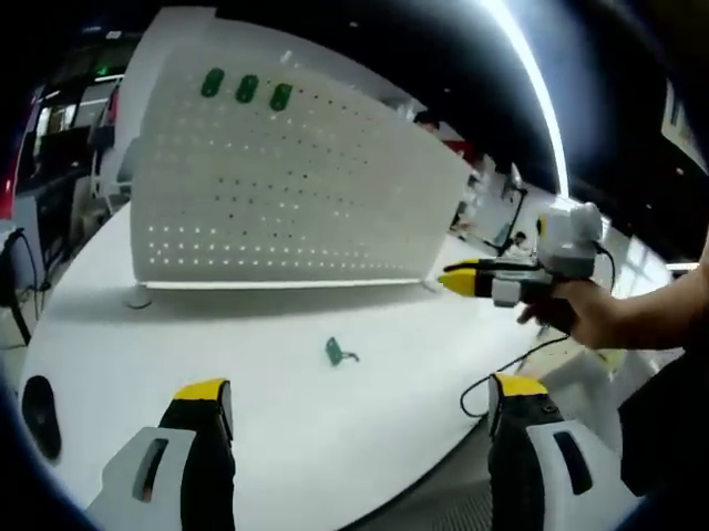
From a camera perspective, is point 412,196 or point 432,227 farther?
point 432,227

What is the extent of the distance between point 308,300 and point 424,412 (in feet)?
0.882

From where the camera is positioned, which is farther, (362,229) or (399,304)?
(399,304)

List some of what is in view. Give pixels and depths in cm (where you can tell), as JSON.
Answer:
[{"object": "black cable", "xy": [523, 360]}, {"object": "white perforated mounting plate", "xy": [287, 188], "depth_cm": 33.8}, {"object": "white table", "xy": [222, 333], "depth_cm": 27.0}]

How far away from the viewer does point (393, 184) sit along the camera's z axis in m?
0.446

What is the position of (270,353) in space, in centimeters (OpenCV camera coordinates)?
(-11.2, 10.6, 27.6)

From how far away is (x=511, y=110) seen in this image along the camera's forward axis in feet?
7.547

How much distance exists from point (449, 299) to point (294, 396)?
523 millimetres

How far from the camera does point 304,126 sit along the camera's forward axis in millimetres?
298

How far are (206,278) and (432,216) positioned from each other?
517mm

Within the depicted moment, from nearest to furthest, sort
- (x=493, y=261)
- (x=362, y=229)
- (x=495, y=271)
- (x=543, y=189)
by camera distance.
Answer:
(x=495, y=271) < (x=493, y=261) < (x=362, y=229) < (x=543, y=189)

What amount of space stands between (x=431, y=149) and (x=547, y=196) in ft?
18.253

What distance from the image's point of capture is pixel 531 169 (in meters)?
3.696

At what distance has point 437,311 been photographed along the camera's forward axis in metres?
0.538

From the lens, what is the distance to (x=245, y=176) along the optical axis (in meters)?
0.292

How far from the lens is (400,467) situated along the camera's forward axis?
0.177 metres

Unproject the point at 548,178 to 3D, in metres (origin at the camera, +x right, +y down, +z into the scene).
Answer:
(4.152, -2.002, 3.570)

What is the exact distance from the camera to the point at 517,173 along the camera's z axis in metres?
1.727
